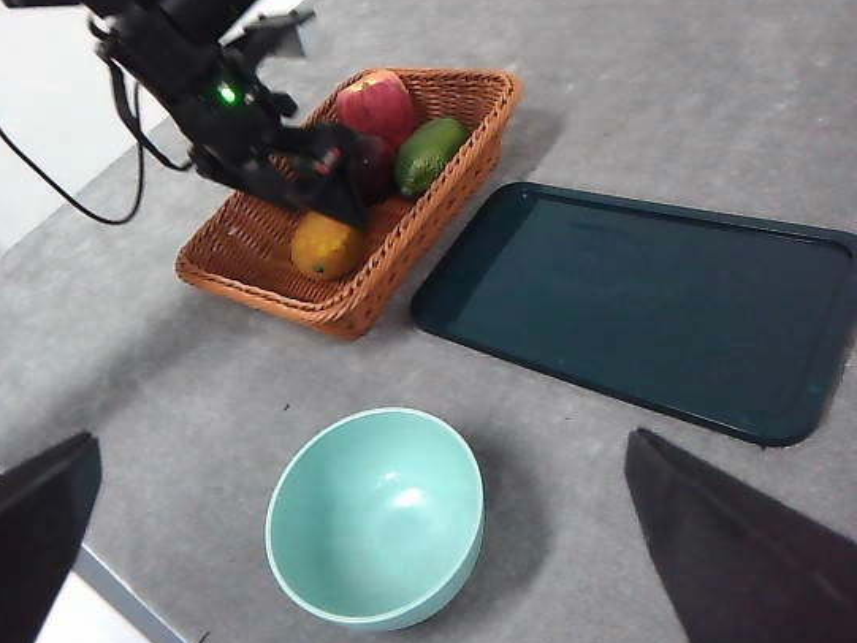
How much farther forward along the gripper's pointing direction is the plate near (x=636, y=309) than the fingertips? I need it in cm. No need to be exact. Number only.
32
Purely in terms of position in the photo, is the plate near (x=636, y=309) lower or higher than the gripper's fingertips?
higher
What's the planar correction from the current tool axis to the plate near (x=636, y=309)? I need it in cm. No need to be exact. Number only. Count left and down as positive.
(-18, 11)
